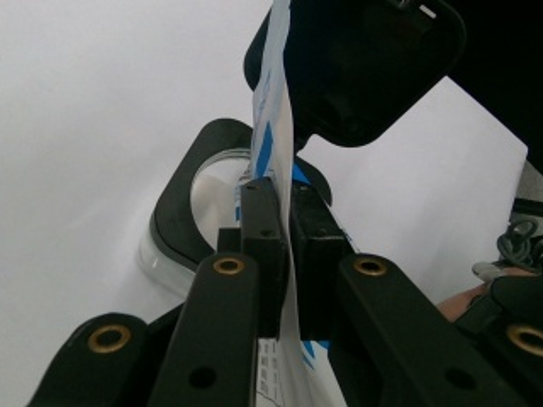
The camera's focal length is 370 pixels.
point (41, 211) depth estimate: 20.0 cm
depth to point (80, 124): 22.8 cm
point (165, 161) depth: 24.4 cm
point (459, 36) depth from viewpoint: 14.2 cm
